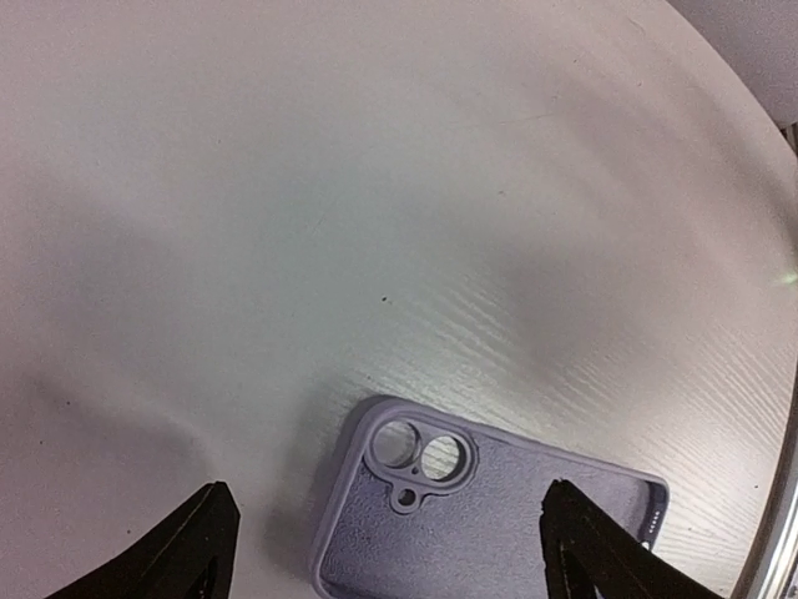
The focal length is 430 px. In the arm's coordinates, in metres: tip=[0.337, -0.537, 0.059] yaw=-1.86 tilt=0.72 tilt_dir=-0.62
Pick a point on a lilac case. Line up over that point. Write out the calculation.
Lilac case: pixel (400, 535)
Where the gripper would land: (348, 476)
Error right in the picture ≈ 0.019 m
Error up in the picture ≈ -0.025 m
Picture right, in the arm's axes = (cos(yaw), sin(yaw)) = (cos(-1.86), sin(-1.86)) = (-0.285, -0.958)
Picture up, in the arm's axes = (-sin(yaw), cos(yaw)) = (0.958, -0.285)
Move = error right × picture right + error up × picture up = 0.019 × (-0.285, -0.958) + (-0.025) × (0.958, -0.285) = (-0.029, -0.011) m
Target = tip + move = (0.337, -0.537) + (-0.029, -0.011) = (0.308, -0.548) m
Length of the move = √((-0.029)² + (-0.011)²) = 0.031 m
Lined up before the move (within 0.02 m)? 0.031 ≥ 0.02, so no
